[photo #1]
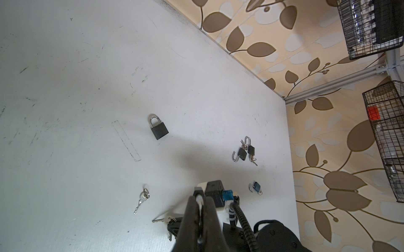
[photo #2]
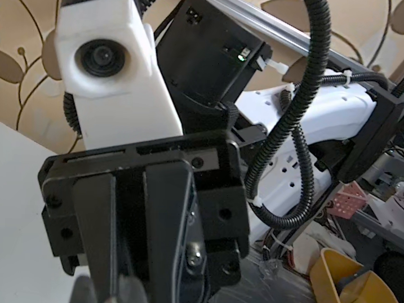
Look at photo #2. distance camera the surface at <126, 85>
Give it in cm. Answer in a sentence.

Relative to the camera, the surface at <126, 85> sits at a depth of 15.0 centimeters.

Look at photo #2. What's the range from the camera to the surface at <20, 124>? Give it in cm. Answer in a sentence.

The surface at <20, 124> appears at a camera distance of 79.3 centimeters.

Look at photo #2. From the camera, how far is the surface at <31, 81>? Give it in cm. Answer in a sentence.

The camera sees the surface at <31, 81> at a depth of 74.9 centimeters.

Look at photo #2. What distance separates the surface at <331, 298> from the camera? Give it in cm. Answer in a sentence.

From where the picture was taken, the surface at <331, 298> is about 83.4 centimeters away.

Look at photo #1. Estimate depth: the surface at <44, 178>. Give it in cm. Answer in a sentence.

Measured from the camera, the surface at <44, 178> is 21.3 centimeters away.

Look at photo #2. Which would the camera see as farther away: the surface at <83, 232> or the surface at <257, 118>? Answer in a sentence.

Of the surface at <83, 232> and the surface at <257, 118>, the one with the larger depth is the surface at <257, 118>.

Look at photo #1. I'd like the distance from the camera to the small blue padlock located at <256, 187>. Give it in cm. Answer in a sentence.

The distance from the camera to the small blue padlock located at <256, 187> comes out to 50.5 centimeters.

